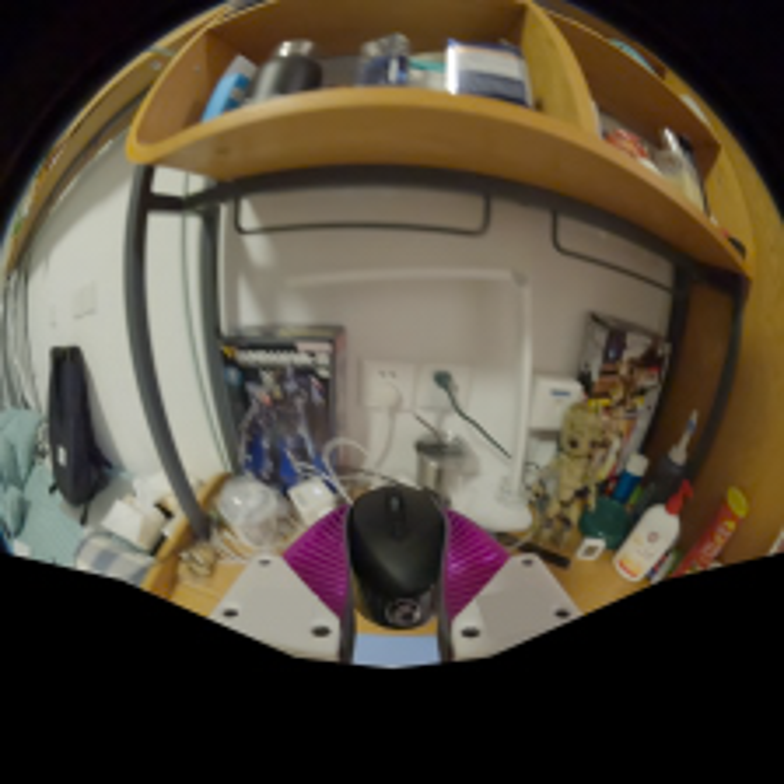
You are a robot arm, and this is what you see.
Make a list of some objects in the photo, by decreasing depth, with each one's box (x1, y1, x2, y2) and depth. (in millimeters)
1. white desk lamp: [287, 270, 532, 532]; 515 mm
2. metal cup: [416, 434, 466, 504]; 466 mm
3. boxed blue action figure: [224, 326, 346, 490]; 438 mm
4. wooden figurine: [539, 402, 606, 542]; 410 mm
5. clear plastic bag: [217, 476, 284, 550]; 402 mm

